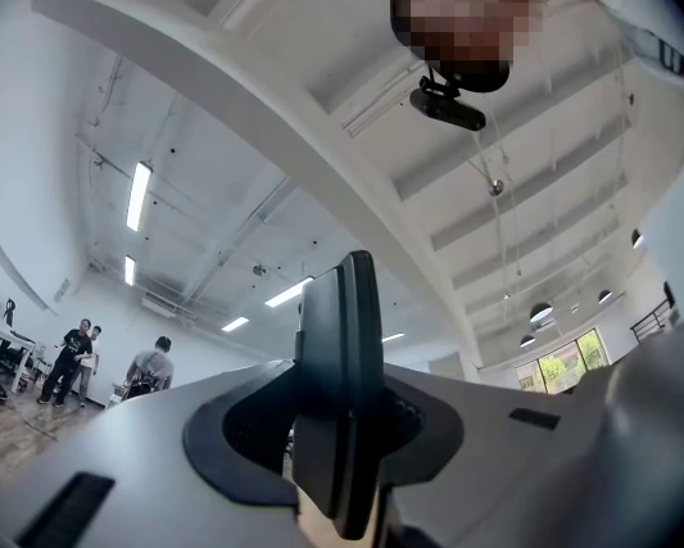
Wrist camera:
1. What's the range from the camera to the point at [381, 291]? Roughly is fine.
approx. 485 centimetres
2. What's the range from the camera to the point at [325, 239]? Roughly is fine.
approx. 342 centimetres
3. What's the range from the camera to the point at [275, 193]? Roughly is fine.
approx. 230 centimetres
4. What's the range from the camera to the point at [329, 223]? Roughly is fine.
approx. 315 centimetres
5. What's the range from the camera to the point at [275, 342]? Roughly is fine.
approx. 653 centimetres
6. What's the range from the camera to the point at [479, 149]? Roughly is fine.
approx. 169 centimetres
